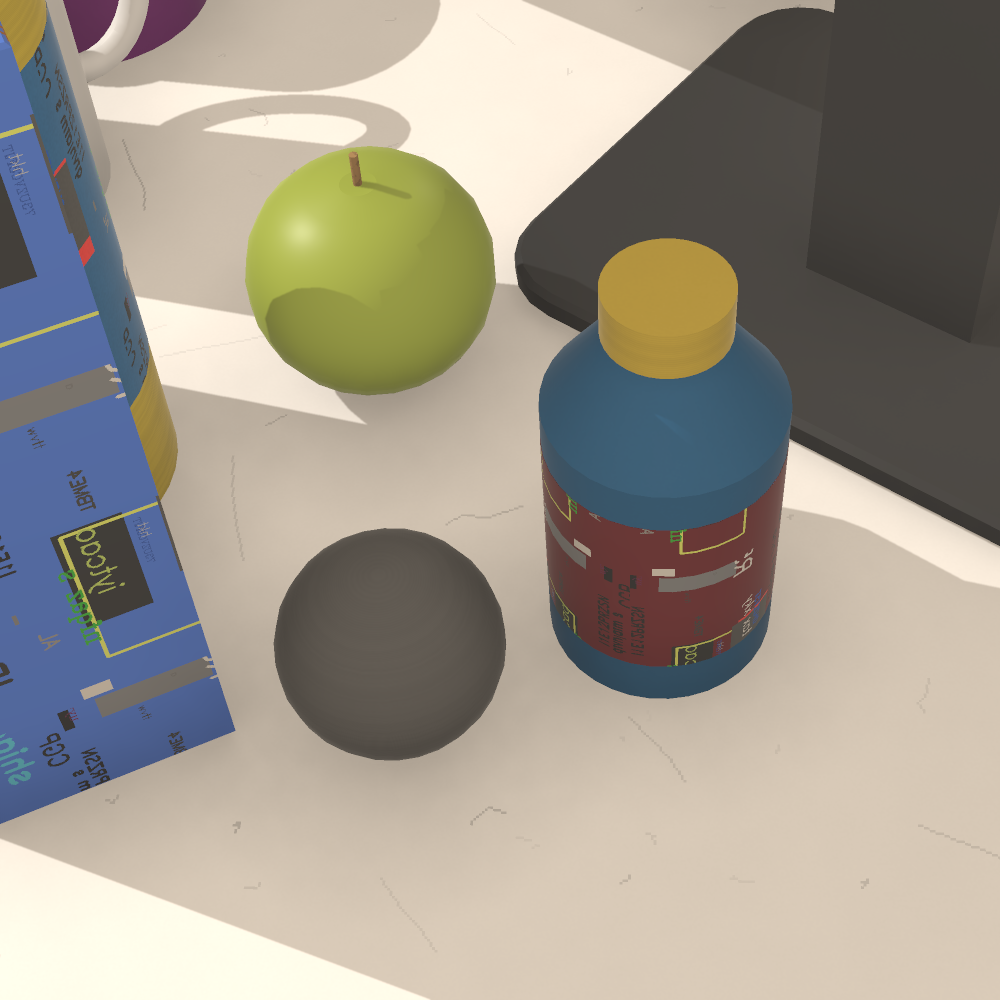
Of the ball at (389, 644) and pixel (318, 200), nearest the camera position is the ball at (389, 644).
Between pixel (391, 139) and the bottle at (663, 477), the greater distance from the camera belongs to pixel (391, 139).
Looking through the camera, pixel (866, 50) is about 464 mm away.
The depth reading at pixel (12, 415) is 345 mm.
